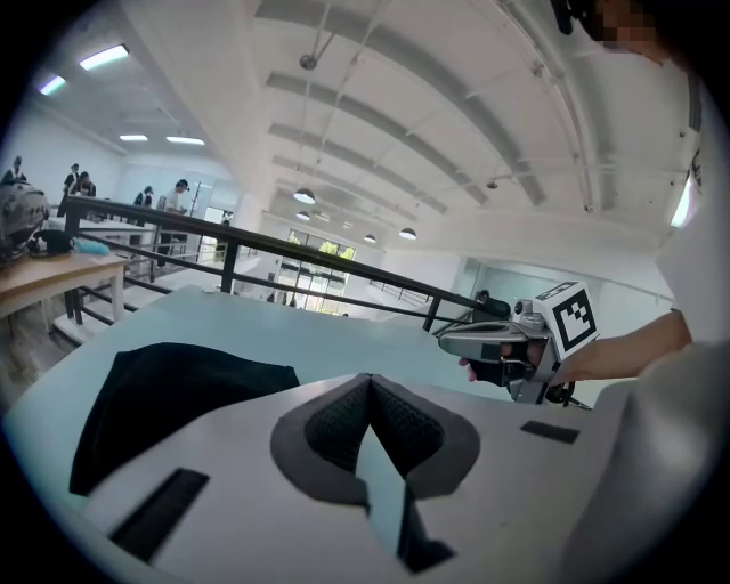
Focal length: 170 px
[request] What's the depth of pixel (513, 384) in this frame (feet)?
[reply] 0.5
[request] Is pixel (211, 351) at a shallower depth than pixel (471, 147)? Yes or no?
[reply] Yes.
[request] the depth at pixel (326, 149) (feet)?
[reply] 11.9
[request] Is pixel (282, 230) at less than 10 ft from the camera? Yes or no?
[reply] No.
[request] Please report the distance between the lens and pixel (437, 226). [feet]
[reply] 18.6
